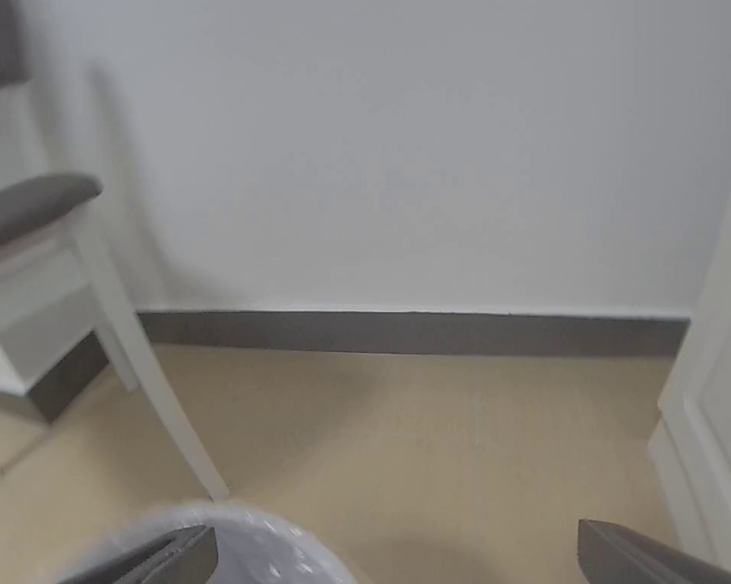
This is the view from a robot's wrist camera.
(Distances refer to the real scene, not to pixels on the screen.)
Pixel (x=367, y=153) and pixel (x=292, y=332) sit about 371 millimeters from each other.
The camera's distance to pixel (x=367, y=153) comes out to 574 millimeters.
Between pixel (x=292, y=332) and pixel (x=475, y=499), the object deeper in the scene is pixel (x=292, y=332).
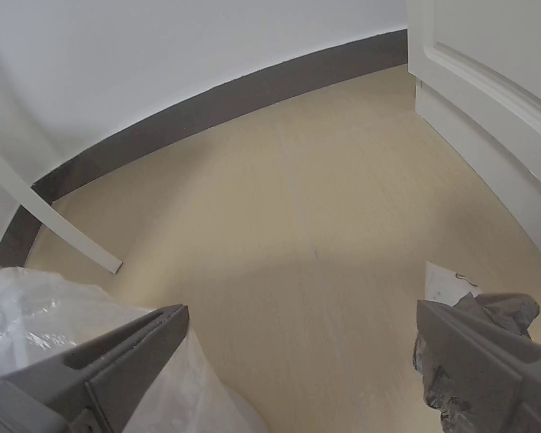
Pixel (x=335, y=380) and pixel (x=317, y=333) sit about 53 millimeters from each other.
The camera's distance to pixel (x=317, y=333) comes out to 263 millimeters.
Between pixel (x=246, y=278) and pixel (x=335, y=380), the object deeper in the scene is pixel (x=246, y=278).
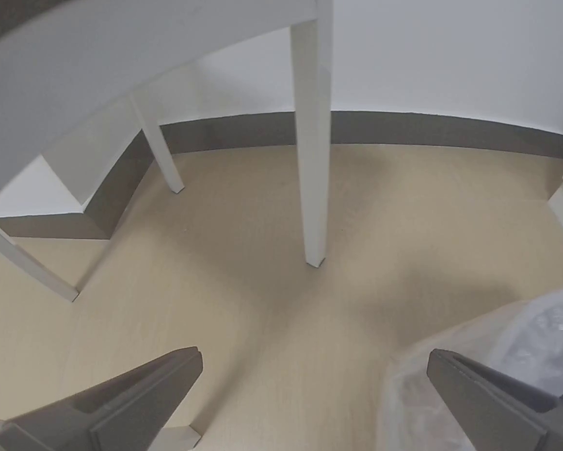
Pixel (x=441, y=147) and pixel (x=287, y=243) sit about 503 millimeters from each other.
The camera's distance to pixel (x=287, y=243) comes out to 457 millimeters.
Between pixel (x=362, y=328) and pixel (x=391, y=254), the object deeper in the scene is pixel (x=391, y=254).
